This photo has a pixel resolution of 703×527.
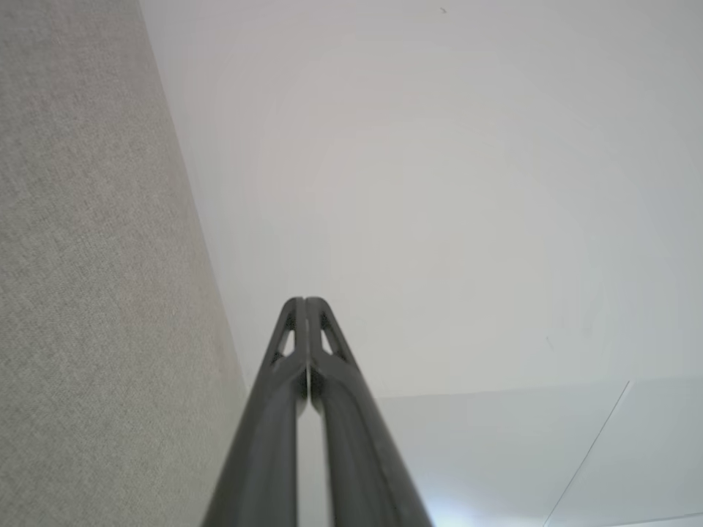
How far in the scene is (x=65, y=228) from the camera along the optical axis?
0.581 feet

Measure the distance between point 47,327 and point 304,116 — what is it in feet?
1.422

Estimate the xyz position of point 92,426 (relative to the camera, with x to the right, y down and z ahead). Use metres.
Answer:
(-0.148, 0.094, 0.189)

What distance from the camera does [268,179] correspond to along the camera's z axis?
1.828ft

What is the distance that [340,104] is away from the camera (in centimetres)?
50.2

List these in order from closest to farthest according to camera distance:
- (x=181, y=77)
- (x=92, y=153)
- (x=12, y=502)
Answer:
(x=12, y=502) < (x=92, y=153) < (x=181, y=77)

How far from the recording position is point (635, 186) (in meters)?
0.572

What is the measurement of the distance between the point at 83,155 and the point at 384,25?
0.411 meters

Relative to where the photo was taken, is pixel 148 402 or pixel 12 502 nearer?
pixel 12 502

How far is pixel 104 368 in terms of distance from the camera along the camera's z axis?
0.661 feet

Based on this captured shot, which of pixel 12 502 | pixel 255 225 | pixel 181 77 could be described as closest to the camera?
pixel 12 502

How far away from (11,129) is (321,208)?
454 millimetres

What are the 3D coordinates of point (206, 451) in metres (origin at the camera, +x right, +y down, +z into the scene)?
(-0.144, 0.190, 0.348)

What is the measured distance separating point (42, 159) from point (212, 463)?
1.083 feet

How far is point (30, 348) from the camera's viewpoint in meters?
0.151

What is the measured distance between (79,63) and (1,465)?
0.224 m

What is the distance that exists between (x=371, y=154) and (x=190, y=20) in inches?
11.89

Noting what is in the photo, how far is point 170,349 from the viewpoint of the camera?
28.6 centimetres

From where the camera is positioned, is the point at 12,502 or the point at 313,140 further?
the point at 313,140

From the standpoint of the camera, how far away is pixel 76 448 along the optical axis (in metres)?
0.177

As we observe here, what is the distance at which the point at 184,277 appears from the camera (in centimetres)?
32.9

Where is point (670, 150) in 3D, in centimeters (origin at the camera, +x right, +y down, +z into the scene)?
(45.4, -16.2, 54.0)

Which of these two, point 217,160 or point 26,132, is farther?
point 217,160
